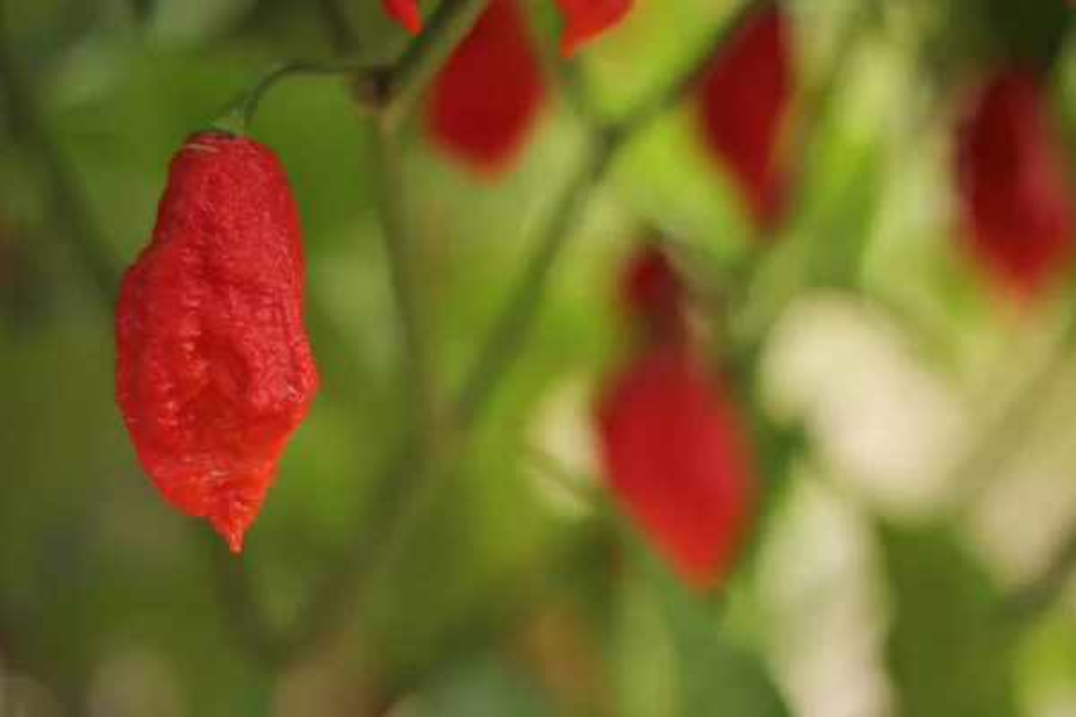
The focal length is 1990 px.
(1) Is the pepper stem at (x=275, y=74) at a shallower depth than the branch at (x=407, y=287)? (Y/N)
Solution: Y
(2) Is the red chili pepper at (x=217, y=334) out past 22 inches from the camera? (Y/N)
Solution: N
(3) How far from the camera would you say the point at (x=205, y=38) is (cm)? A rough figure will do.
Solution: approximately 43 centimeters
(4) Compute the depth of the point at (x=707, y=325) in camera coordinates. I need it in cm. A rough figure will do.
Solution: approximately 48 centimeters
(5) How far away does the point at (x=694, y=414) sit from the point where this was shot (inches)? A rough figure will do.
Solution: approximately 17 inches
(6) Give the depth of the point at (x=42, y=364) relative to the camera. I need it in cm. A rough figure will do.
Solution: approximately 47 centimeters
